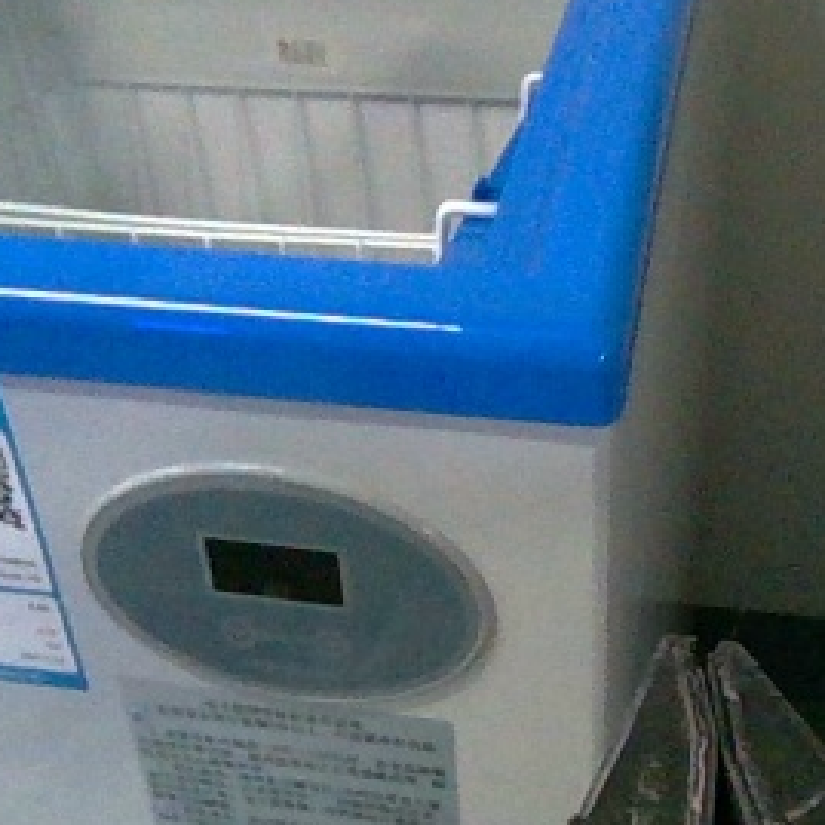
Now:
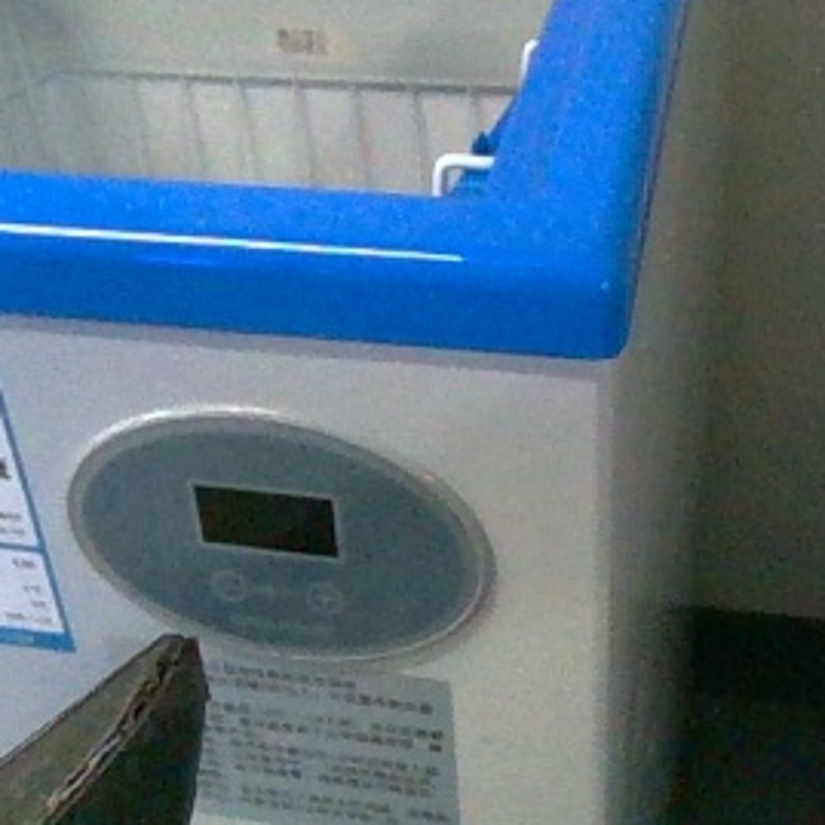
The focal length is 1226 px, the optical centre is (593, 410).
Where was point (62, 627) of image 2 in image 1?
[76, 667]
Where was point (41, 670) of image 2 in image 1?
[55, 706]
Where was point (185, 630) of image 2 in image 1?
[195, 672]
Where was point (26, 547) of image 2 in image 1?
[41, 592]
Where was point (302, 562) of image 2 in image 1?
[310, 611]
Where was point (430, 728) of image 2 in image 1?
[433, 765]
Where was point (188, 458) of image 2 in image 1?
[199, 512]
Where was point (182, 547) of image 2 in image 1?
[193, 595]
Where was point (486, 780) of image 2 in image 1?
[487, 813]
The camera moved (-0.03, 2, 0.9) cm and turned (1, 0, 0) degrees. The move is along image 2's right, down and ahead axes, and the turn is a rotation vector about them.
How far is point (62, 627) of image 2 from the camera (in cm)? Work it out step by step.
In image 1: (76, 667)
Lens distortion: small
Without the rotation = (76, 667) rotated by (-1, 0, 0) degrees = (74, 689)
Disparity in y = 689 - 627 = 62 px
Pixels from centre = 689 - 410 = 279 px
Depth = (focal length * move down - pixels from centre * move ahead) / disparity = (1226 * 2 - 279 * 0.9) / 62 = (2452 - 251.1) / 62 = 2200.9 / 62 = 35.5 cm
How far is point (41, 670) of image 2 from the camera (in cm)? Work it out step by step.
In image 1: (55, 706)
Lens distortion: small
Without the rotation = (55, 706) rotated by (-1, 0, 0) degrees = (53, 729)
Disparity in y = 729 - 670 = 59 px
Pixels from centre = 729 - 410 = 319 px
Depth = (focal length * move down - pixels from centre * move ahead) / disparity = (1226 * 2 - 319 * 0.9) / 59 = (2452 - 287.1) / 59 = 2164.9 / 59 = 36.7 cm
